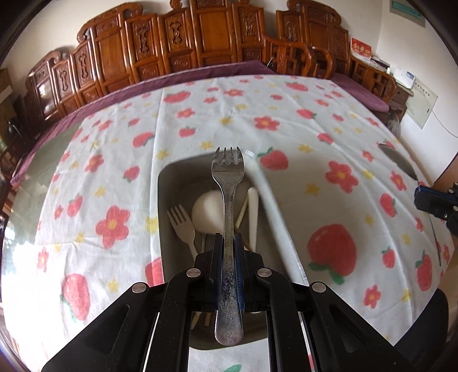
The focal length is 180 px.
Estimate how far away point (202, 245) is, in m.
0.203
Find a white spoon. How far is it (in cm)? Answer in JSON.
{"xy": [207, 212], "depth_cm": 19.5}
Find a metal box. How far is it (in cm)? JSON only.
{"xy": [163, 206], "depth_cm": 18.9}
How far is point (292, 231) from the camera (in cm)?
21.2
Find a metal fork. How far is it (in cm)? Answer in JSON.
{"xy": [227, 183], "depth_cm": 13.8}
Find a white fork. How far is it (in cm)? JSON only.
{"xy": [181, 222], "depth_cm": 21.0}
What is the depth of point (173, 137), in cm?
32.2
